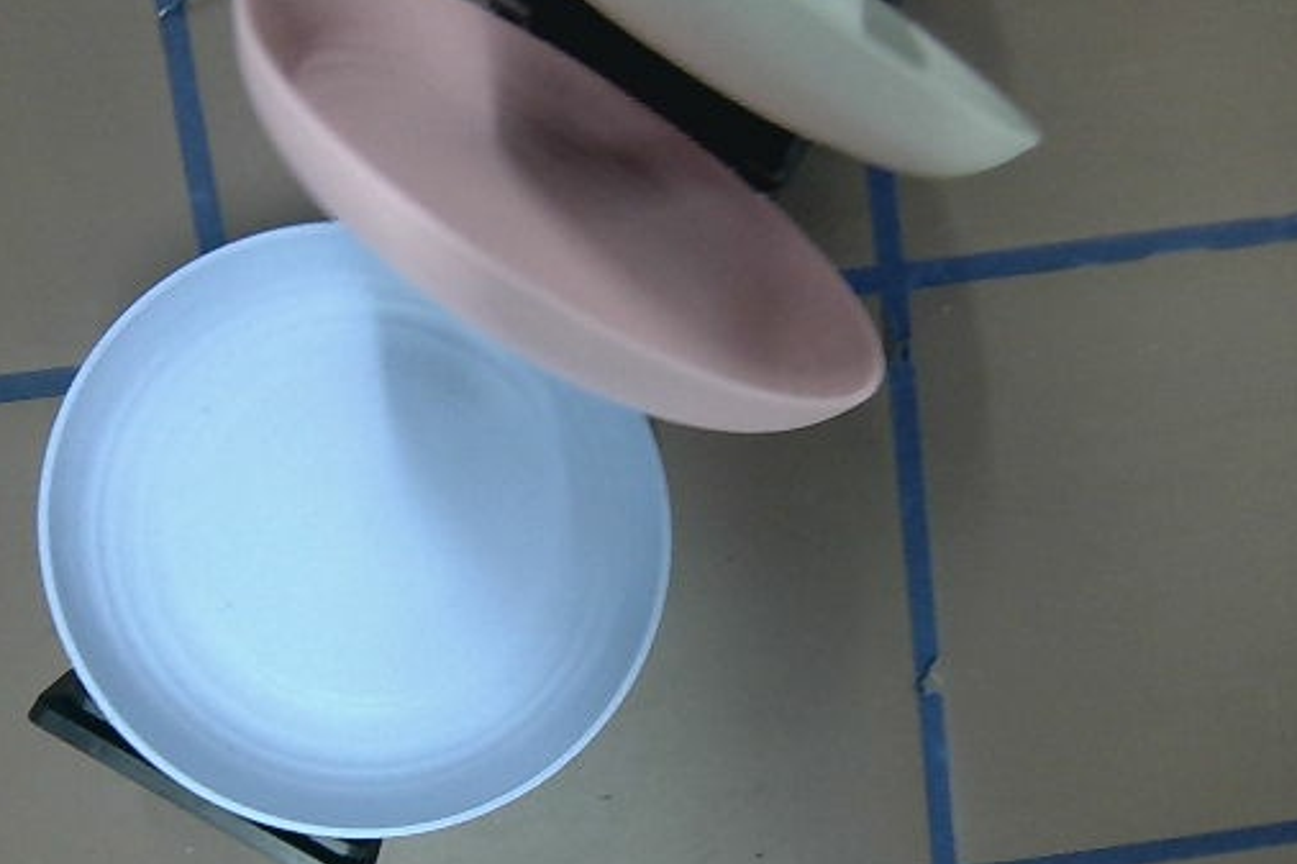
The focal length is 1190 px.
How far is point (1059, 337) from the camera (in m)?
0.445
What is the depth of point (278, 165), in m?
0.420
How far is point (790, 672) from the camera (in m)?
0.461
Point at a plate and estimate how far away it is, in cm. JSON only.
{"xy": [357, 552], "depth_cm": 42.0}
